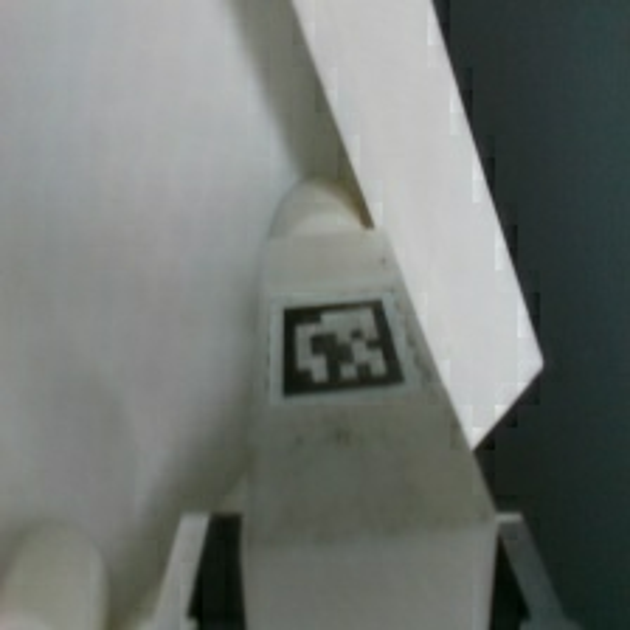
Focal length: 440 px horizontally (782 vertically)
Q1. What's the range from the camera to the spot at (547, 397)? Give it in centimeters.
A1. 16.3 cm

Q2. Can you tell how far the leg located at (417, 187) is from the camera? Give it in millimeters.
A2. 114 mm

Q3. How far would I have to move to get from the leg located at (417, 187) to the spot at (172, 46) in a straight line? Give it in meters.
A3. 0.074 m

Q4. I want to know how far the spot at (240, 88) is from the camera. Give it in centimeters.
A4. 13.2 cm

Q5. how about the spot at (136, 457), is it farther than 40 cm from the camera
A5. No

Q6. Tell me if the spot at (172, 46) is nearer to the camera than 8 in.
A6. Yes

